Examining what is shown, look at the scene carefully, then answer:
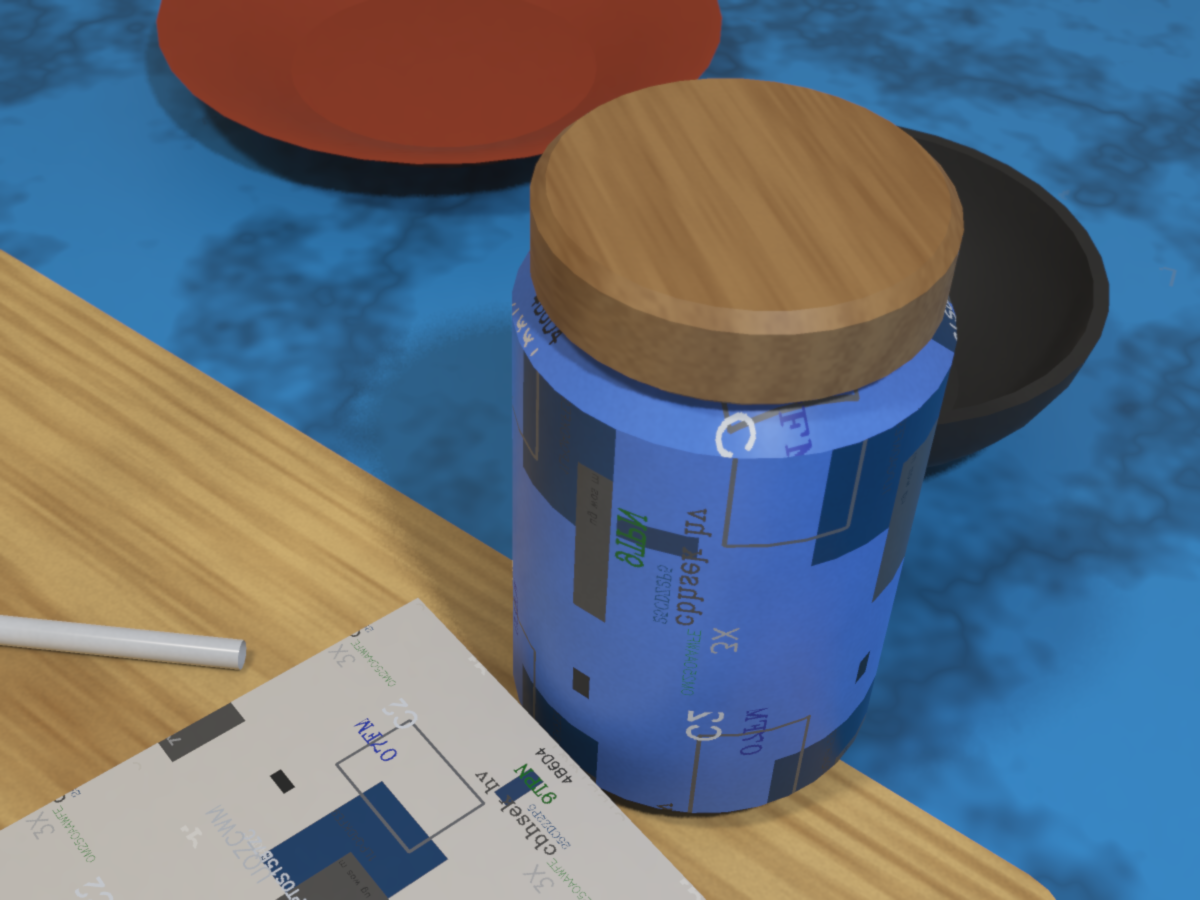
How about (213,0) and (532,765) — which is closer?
(532,765)

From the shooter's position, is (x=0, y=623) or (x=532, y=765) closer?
(x=532, y=765)

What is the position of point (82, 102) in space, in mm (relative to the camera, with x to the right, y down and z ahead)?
(-132, -88, 411)

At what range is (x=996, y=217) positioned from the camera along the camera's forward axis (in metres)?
0.346

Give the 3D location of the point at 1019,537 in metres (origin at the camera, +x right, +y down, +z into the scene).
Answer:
(0.081, 0.017, 0.311)

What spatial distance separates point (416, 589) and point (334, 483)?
3.2cm

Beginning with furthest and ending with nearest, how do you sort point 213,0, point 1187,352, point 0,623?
1. point 213,0
2. point 1187,352
3. point 0,623

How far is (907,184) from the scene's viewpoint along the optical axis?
0.695 ft

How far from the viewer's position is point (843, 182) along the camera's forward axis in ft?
0.694

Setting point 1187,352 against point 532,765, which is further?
point 1187,352

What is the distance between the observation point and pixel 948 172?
0.351 m

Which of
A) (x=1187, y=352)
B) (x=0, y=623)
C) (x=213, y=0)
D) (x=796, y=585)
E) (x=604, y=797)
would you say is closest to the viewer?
(x=796, y=585)

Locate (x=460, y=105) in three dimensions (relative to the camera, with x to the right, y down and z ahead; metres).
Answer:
(-0.035, -0.087, 0.408)

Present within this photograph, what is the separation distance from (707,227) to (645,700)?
0.074m

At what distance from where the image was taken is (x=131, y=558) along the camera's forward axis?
29.9 cm

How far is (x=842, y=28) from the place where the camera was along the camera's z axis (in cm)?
45.2

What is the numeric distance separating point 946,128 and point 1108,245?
5.8 centimetres

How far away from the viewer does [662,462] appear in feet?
0.673

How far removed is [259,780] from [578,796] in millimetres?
48

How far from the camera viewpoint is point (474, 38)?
43.3 centimetres

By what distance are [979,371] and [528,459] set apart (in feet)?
0.466

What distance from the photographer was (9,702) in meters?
0.274

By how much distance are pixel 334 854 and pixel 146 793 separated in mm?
31
